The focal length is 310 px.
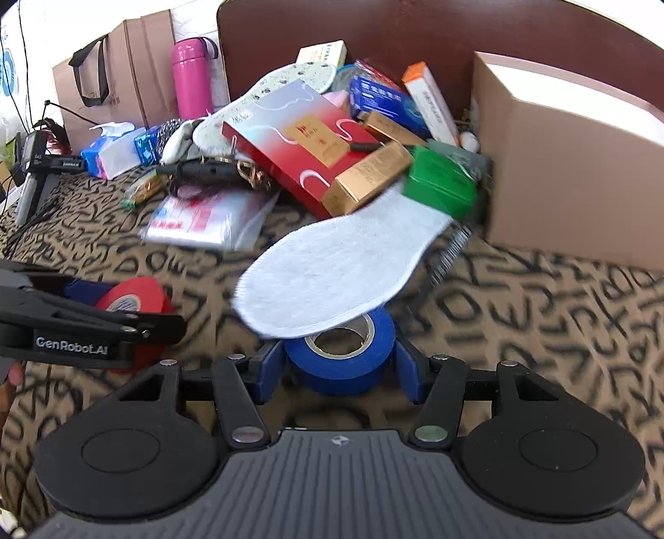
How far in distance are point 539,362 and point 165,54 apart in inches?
26.39

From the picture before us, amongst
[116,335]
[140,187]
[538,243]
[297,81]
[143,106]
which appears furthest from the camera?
[143,106]

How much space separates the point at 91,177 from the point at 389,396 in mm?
607

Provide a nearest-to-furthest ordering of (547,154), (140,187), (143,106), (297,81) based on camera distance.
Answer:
(547,154) → (297,81) → (140,187) → (143,106)

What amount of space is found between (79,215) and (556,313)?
559mm

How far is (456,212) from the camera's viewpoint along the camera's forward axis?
23.6 centimetres

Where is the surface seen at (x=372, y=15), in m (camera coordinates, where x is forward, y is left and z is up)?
(0.320, -0.052, 0.350)

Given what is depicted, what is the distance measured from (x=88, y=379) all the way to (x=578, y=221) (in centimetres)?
36.9

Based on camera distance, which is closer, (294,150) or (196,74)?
(294,150)

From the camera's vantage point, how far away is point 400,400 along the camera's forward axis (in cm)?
14.4

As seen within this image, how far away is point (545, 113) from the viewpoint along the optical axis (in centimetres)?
13.6

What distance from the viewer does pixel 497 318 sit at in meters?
0.173

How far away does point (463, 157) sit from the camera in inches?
9.96

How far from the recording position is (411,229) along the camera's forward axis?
215 millimetres

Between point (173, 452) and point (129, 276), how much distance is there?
0.243m

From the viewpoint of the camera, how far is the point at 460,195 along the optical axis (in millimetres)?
231

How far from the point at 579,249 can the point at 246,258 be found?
266 mm

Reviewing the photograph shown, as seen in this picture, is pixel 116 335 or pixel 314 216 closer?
pixel 116 335

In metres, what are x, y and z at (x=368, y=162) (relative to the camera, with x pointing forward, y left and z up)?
(0.223, -0.027, 0.080)

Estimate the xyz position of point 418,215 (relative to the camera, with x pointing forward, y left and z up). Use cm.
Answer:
(22.8, -6.6, 4.1)

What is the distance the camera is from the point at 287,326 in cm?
13.6

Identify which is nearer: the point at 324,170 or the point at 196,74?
the point at 324,170

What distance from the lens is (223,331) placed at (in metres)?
0.178
